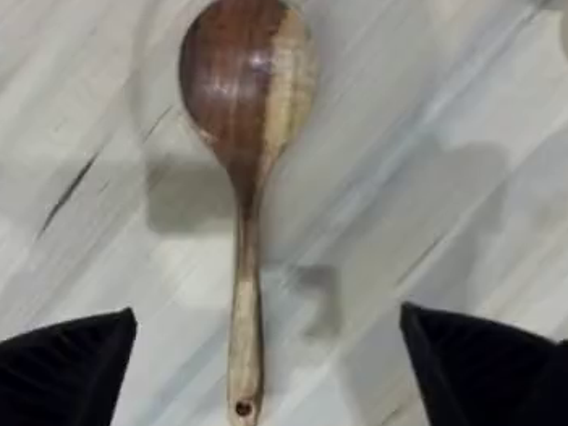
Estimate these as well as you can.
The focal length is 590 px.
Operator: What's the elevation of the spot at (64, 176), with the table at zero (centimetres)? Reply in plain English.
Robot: Its height is 0.0 cm.
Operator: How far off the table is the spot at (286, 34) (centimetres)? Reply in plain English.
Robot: Its height is 2.0 cm.
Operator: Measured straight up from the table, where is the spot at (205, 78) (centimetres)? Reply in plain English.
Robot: Its height is 2.2 cm.
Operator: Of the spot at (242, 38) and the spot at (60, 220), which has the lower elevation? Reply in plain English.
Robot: It's the spot at (60, 220).
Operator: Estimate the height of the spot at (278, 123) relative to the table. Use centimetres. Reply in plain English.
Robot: It's 1.7 cm up.
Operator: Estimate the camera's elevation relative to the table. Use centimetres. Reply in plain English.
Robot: The camera is at 32.3 cm.
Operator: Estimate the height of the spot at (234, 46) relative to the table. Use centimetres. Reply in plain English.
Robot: It's 2.4 cm up.
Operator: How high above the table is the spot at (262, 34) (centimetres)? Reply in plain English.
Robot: It's 2.2 cm up.
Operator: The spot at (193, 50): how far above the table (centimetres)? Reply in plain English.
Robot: It's 2.1 cm up.
